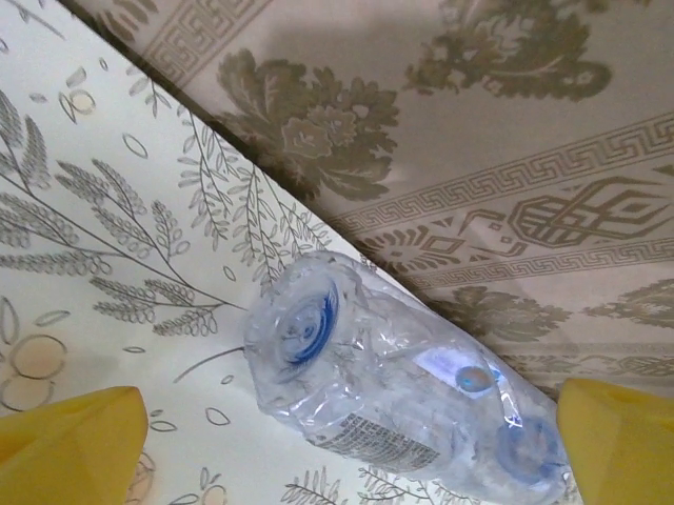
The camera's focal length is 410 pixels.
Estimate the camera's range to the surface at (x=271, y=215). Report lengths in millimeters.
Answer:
150
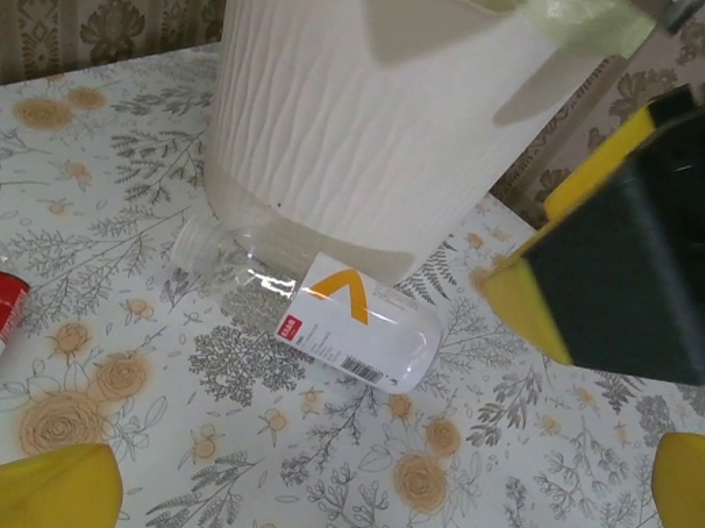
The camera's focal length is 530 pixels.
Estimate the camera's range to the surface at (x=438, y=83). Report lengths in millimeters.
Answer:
273
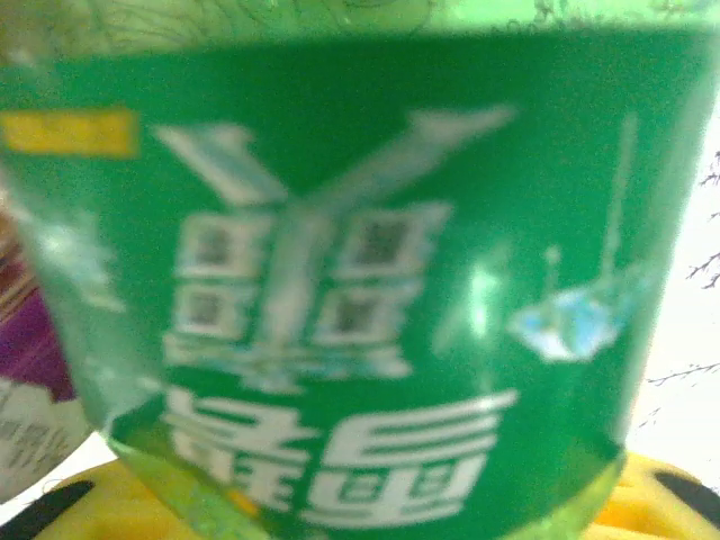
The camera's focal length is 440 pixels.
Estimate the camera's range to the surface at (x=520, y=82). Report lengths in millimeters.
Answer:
76
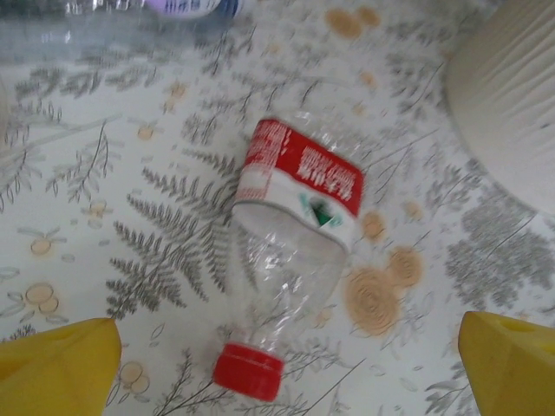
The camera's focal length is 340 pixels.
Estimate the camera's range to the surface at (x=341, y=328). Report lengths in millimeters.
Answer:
217
